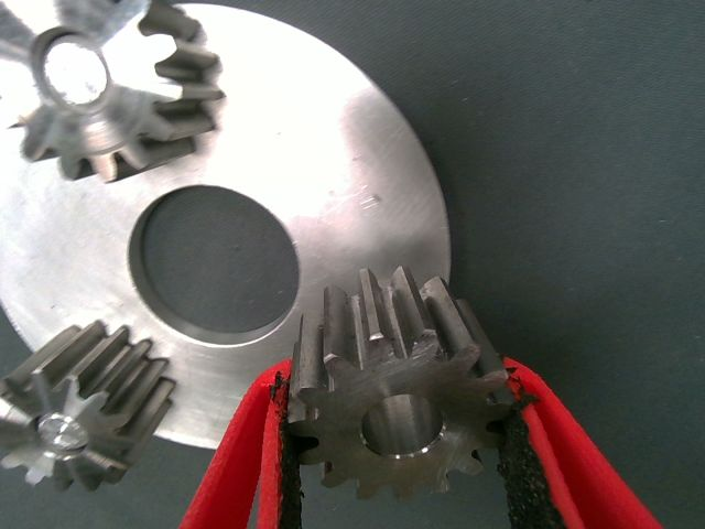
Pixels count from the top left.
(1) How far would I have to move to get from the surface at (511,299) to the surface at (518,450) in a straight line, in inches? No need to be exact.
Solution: 3 inches
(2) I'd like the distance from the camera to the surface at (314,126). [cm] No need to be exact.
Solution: 11 centimeters
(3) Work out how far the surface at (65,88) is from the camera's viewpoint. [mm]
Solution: 87 millimeters
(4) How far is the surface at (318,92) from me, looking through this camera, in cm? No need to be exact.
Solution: 11 centimeters
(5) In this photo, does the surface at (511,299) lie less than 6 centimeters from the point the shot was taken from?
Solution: No
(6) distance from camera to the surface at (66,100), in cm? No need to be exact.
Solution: 9 centimeters
